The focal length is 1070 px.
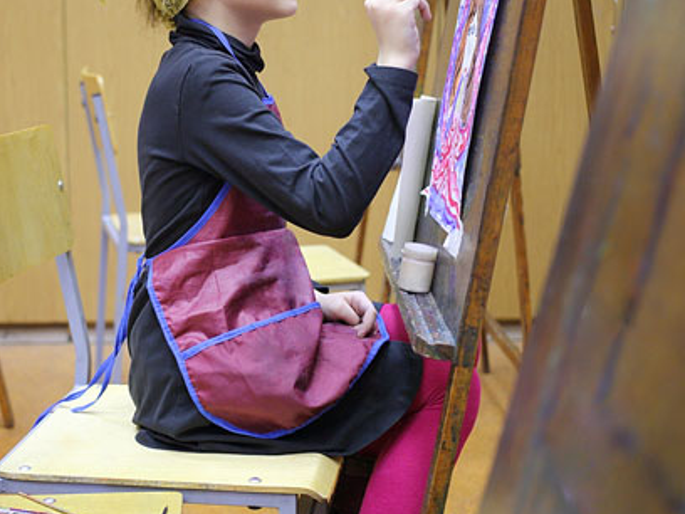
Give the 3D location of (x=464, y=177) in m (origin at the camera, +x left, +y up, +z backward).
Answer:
(-0.12, 0.08, -1.10)

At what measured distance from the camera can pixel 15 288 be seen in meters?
3.32

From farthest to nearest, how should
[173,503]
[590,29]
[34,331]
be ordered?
[34,331] > [590,29] > [173,503]

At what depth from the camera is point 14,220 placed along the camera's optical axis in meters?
1.31

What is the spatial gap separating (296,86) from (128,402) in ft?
6.88

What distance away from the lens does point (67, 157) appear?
3.28 meters

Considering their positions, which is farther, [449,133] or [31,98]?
[31,98]

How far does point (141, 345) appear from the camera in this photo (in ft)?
4.05

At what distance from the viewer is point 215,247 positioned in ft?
4.03

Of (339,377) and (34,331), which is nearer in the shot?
(339,377)

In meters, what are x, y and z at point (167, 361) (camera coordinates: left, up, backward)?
(0.20, -0.12, -1.21)

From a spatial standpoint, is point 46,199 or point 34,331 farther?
point 34,331

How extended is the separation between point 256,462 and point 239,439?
43mm

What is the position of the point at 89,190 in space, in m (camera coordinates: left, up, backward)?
(0.79, 0.21, -3.31)

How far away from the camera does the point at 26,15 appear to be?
10.5 ft

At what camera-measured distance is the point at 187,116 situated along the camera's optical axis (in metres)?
1.20

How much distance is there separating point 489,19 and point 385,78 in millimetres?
180

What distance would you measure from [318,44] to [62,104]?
0.82 m

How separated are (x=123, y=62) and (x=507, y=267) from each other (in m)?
1.37

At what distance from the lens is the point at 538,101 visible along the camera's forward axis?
134 inches

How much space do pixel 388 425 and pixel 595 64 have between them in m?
0.71

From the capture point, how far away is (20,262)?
1.32 metres

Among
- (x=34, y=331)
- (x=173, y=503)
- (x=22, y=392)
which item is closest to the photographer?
(x=173, y=503)
